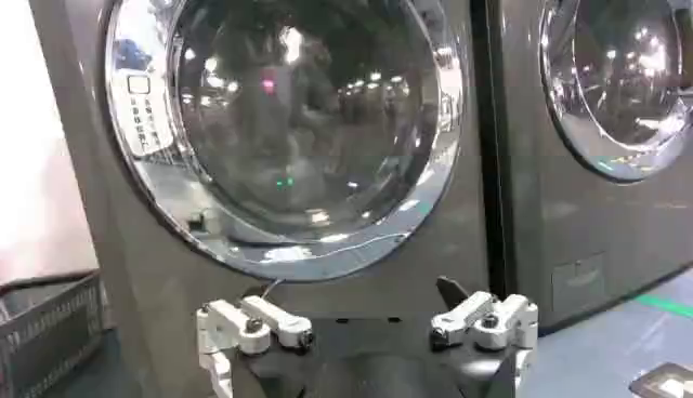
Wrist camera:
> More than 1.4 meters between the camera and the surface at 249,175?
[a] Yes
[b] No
[b] No
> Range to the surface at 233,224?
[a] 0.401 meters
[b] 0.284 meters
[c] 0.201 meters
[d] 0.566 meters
[d] 0.566 meters
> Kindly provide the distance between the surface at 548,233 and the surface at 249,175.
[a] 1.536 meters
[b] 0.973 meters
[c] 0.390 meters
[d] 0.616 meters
[d] 0.616 meters
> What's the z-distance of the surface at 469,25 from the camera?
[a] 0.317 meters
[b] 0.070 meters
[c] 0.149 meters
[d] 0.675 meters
[d] 0.675 meters
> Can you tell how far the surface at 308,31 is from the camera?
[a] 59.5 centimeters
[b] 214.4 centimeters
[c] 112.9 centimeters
[a] 59.5 centimeters
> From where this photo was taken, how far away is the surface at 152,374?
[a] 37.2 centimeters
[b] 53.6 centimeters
[b] 53.6 centimeters
